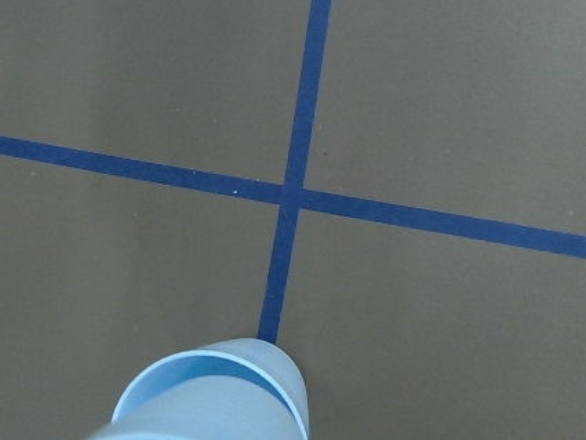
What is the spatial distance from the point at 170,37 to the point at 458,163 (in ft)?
0.523

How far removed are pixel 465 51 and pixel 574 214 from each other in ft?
0.300

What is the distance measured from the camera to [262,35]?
321 millimetres

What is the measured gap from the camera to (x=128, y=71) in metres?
0.332

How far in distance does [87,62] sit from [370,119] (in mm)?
153

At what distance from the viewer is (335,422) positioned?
0.315 meters

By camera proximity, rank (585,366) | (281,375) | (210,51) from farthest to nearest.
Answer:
(210,51), (585,366), (281,375)

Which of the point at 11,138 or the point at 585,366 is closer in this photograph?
the point at 585,366

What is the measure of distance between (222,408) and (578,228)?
202 millimetres

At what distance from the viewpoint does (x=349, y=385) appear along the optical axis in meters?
0.314

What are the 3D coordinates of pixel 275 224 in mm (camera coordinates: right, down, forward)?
(-9, 2, 320)

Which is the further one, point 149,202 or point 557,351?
point 149,202

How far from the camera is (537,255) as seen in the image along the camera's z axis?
302mm

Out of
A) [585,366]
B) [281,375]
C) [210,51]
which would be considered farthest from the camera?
[210,51]

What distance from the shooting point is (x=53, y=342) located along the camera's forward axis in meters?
0.337

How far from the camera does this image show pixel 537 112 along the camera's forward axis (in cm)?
30.2

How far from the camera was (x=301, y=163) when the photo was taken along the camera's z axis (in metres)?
0.318

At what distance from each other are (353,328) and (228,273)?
2.69 inches

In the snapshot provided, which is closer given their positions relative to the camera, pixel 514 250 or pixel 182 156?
pixel 514 250

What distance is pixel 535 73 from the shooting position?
0.302 m

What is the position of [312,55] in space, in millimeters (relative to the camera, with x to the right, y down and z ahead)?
(10, -82, 317)

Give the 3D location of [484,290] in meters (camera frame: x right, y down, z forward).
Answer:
(0.090, 0.033, 0.305)

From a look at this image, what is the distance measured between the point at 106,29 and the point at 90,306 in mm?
148
